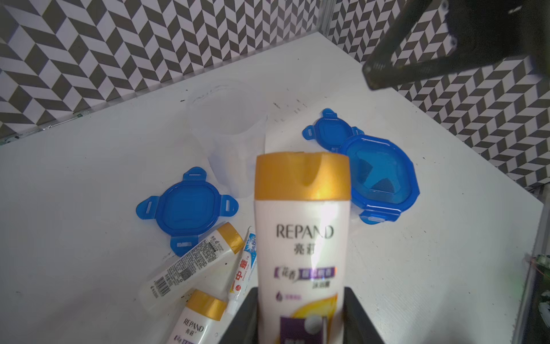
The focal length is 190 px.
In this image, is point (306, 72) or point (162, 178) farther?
point (306, 72)

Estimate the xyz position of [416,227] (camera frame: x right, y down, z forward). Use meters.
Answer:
(0.215, 0.069, 0.334)

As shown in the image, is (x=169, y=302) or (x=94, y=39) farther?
(x=94, y=39)

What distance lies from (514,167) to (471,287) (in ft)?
1.259

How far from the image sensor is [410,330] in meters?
0.258

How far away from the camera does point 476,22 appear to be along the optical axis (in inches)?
3.98

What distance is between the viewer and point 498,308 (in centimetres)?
29.3

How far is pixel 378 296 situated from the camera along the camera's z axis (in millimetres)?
272

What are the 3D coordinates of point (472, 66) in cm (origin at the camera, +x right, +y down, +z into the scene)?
(9.9, -6.1, 10.6)

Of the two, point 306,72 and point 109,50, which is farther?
point 306,72

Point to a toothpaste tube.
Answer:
(246, 265)

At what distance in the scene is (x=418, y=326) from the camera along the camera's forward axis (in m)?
0.263

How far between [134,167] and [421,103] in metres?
0.697

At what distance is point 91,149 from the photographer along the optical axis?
307 millimetres

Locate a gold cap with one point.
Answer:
(302,179)

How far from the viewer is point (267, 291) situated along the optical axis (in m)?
0.082

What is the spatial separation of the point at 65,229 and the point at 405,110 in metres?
0.665

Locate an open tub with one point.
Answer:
(228, 139)

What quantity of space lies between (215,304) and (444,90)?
666 mm

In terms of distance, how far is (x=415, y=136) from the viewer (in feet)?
1.461
